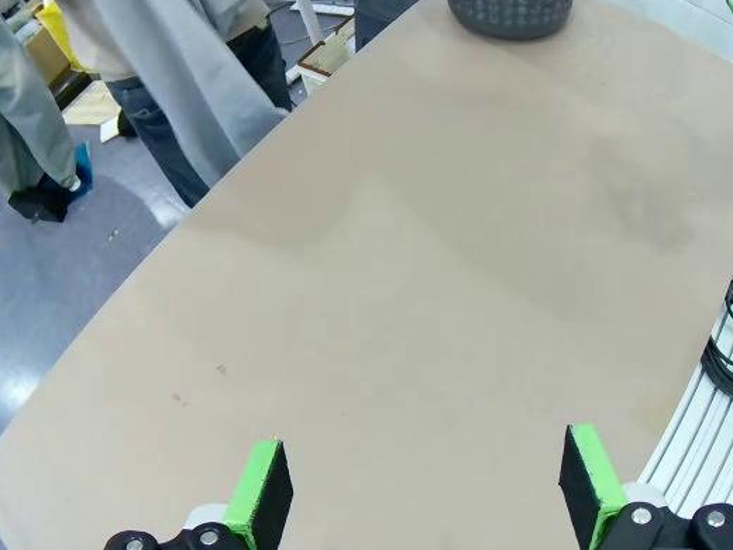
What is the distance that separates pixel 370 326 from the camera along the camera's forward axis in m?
0.518

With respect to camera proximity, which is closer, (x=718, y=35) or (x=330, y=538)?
(x=330, y=538)

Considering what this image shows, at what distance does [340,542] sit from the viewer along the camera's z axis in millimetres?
425

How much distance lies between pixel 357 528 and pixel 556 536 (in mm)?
183

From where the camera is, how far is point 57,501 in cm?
47.1

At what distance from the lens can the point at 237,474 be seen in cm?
46.7

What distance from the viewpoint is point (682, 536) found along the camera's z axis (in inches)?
3.11

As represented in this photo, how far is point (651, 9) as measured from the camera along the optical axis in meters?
1.492

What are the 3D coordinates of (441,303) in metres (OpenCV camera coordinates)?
(0.077, 0.030, 0.518)

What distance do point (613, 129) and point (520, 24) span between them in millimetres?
201

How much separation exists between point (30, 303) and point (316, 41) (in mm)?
1558

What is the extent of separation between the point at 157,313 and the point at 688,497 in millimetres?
686

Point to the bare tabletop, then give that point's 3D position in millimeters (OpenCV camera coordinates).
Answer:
(457,246), at (98, -31, 545)

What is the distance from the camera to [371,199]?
1.929ft

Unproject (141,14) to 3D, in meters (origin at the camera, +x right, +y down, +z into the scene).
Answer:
(-0.311, -0.359, 0.594)

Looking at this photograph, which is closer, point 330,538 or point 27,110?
point 330,538

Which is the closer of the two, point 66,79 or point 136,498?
point 136,498

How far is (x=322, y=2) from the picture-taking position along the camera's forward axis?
2.121m
